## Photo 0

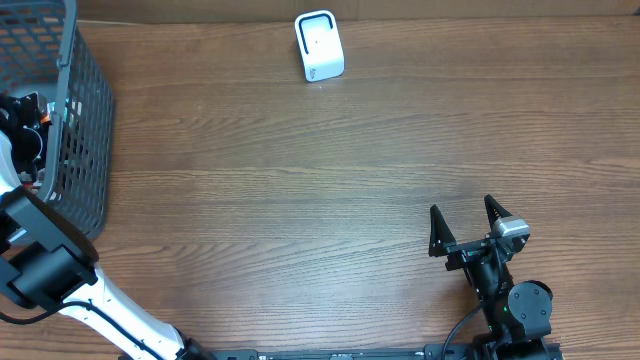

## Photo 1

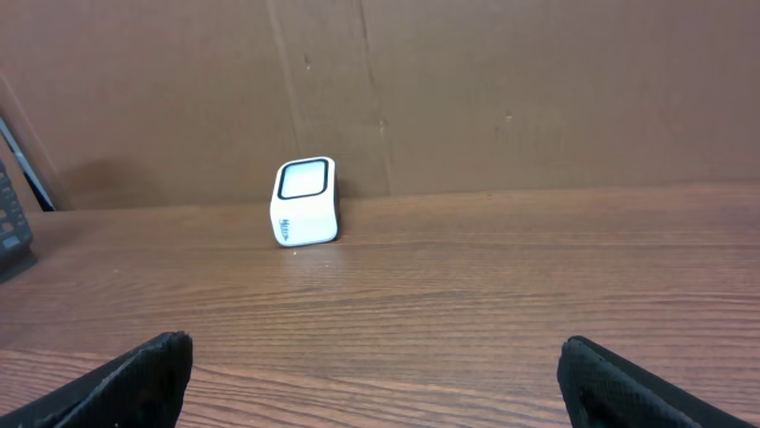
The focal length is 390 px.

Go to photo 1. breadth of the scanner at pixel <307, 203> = 0.09 meters
